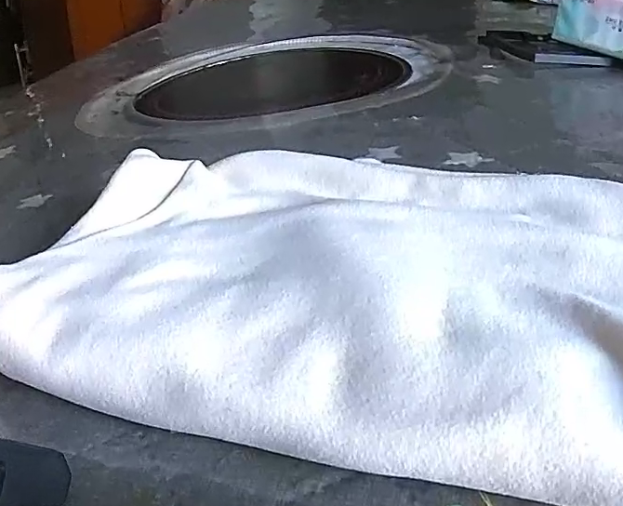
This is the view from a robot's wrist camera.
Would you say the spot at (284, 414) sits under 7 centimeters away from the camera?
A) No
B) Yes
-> A
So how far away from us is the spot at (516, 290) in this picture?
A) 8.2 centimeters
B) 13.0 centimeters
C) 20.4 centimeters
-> C
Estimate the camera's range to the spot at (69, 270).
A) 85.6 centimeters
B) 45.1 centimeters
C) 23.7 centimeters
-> C
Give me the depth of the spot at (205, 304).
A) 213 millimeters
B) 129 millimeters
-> A
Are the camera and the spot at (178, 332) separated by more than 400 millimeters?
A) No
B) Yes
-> A
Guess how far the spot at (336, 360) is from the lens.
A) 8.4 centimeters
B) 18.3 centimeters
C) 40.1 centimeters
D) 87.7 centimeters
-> B
